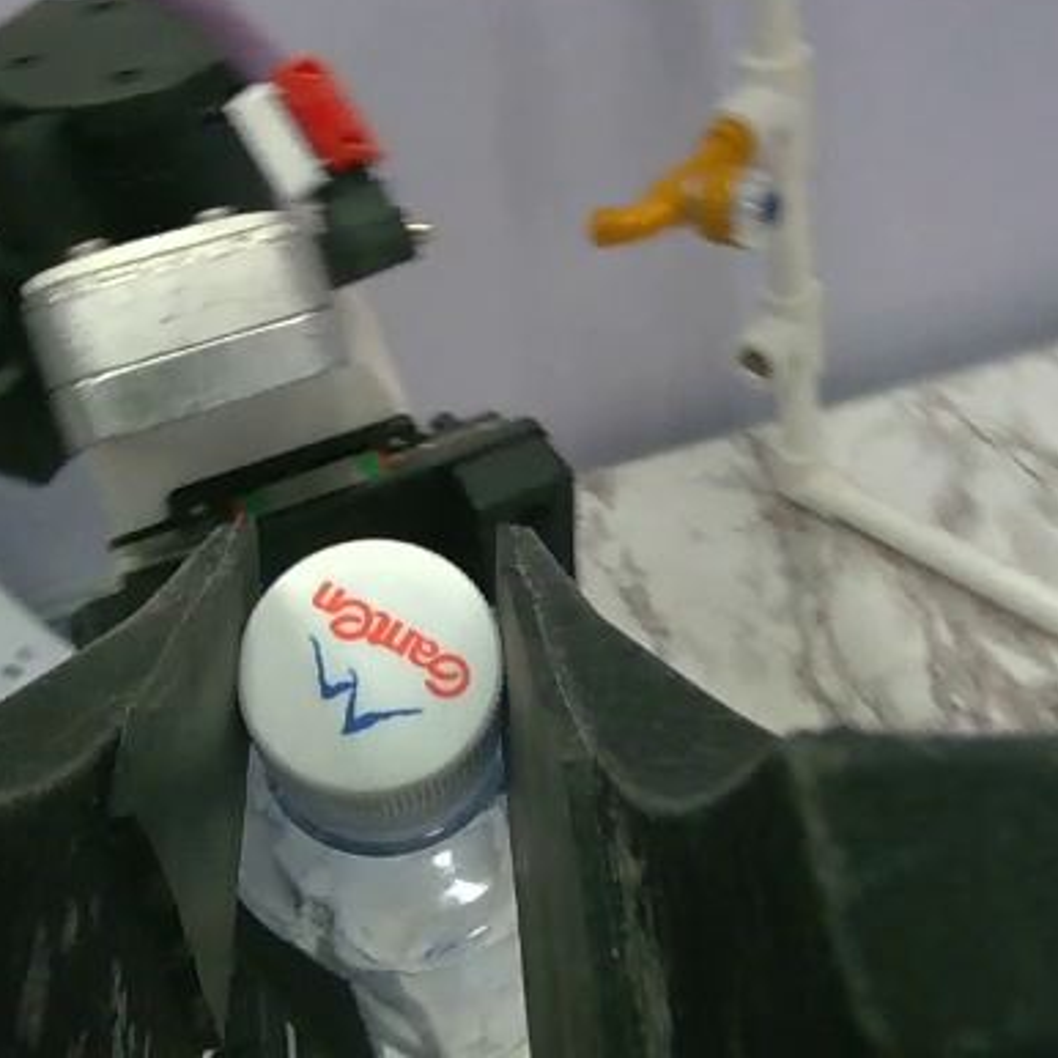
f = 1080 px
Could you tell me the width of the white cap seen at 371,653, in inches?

1.1 in.

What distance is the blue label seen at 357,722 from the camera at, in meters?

0.113 m.

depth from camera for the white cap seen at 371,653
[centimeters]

11.7 cm.

